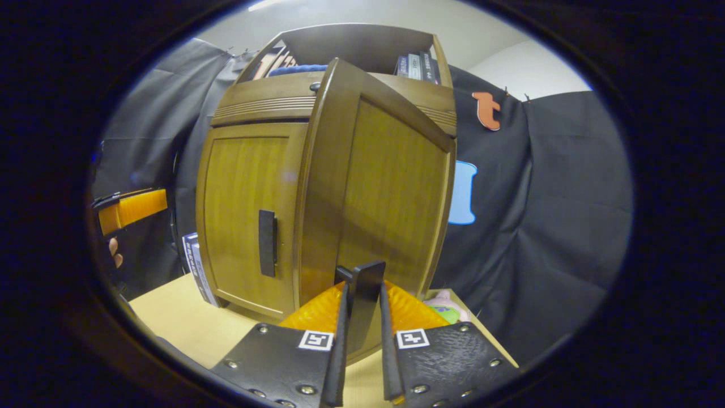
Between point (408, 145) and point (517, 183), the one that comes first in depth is point (408, 145).
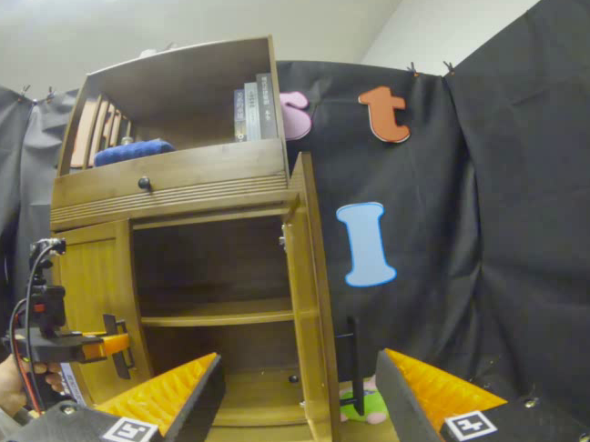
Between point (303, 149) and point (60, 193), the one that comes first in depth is point (60, 193).
